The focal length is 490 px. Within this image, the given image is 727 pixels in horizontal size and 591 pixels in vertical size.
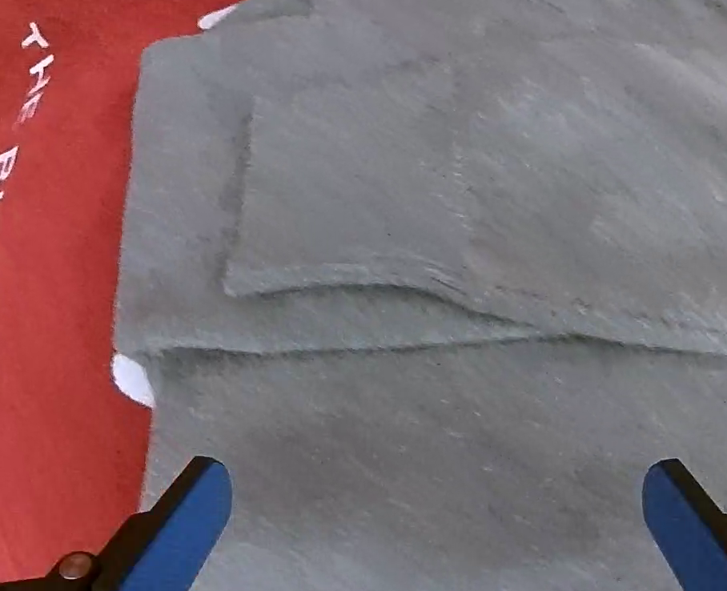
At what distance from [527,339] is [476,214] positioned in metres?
0.04

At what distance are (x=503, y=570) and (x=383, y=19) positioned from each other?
0.21m

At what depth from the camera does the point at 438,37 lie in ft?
0.57

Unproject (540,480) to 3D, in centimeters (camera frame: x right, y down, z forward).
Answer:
(5.2, 5.6, 13.3)

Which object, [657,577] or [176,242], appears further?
[176,242]

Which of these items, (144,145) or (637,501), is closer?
(637,501)

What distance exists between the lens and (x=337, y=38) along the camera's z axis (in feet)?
0.60

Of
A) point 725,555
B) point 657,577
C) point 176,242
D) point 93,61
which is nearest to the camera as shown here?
point 725,555

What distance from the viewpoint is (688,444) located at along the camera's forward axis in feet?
0.40

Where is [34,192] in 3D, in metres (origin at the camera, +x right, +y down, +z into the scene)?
(-0.195, -0.060, 0.237)

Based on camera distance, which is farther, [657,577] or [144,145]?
[144,145]

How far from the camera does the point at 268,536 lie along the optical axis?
0.484ft

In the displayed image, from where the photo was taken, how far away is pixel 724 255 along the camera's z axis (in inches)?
4.99

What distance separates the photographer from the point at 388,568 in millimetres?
135

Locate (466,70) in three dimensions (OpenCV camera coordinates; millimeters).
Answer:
(35, -81, 160)

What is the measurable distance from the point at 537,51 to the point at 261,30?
0.379 ft

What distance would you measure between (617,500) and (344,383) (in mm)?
94

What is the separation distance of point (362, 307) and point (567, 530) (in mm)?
94

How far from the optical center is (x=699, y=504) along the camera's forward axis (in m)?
0.07

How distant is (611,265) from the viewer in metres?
0.14

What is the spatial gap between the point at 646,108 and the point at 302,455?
0.545ft

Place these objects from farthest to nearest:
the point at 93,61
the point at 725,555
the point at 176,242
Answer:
the point at 93,61
the point at 176,242
the point at 725,555

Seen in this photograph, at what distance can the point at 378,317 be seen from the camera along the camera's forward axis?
0.15m
